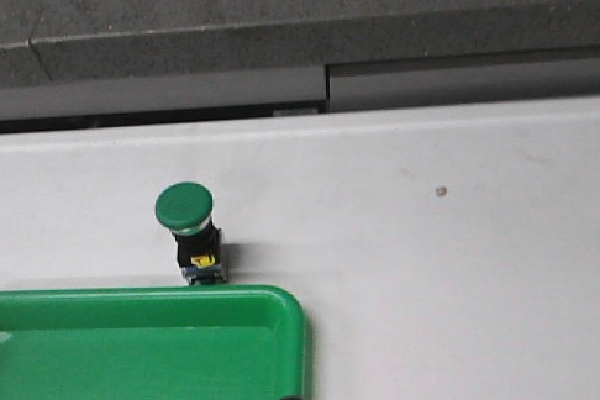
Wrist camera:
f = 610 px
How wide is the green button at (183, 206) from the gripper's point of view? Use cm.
About 3.7 centimeters
